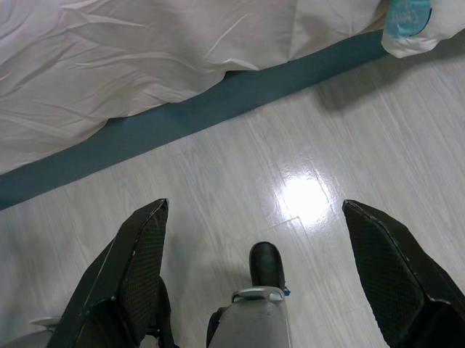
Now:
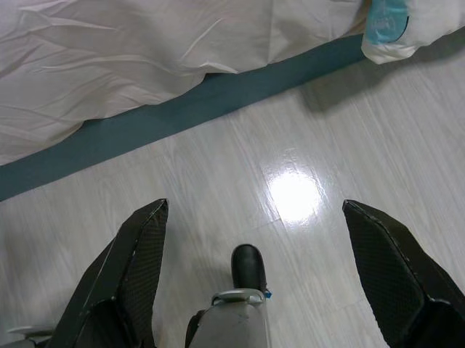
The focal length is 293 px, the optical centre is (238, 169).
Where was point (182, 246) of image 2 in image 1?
[200, 244]
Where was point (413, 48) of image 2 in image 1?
[434, 40]
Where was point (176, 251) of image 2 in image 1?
[195, 249]
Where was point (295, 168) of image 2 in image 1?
[312, 166]
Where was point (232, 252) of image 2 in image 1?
[250, 250]
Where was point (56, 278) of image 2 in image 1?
[77, 276]
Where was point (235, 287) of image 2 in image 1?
[254, 285]
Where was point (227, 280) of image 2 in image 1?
[245, 278]
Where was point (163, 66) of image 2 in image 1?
[187, 63]
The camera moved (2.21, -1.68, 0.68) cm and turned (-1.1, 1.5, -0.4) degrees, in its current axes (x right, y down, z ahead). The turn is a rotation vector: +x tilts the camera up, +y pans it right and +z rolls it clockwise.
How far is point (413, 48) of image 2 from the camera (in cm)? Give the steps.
In image 1: (434, 40)
Lens distortion: small
Corrected for the turn = (434, 40) rotated by (1.1, -1.5, 0.4) degrees = (426, 37)
Parallax in x = 426 - 413 = 13 px
Pixels from centre = 426 - 238 = 188 px
Depth = (focal length * move right - pixels from centre * move ahead) / parallax = (293 * 2.21 - 188 * 0.68) / 13 = (647.53 - 127.84) / 13 = 519.69 / 13 = 40.0 cm
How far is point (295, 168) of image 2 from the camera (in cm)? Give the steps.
In image 1: (312, 166)
Lens distortion: small
Corrected for the turn = (312, 166) rotated by (1.1, -1.5, 0.4) degrees = (304, 161)
Parallax in x = 304 - 295 = 9 px, too small to triangulate
Depth ~ 68.3 cm
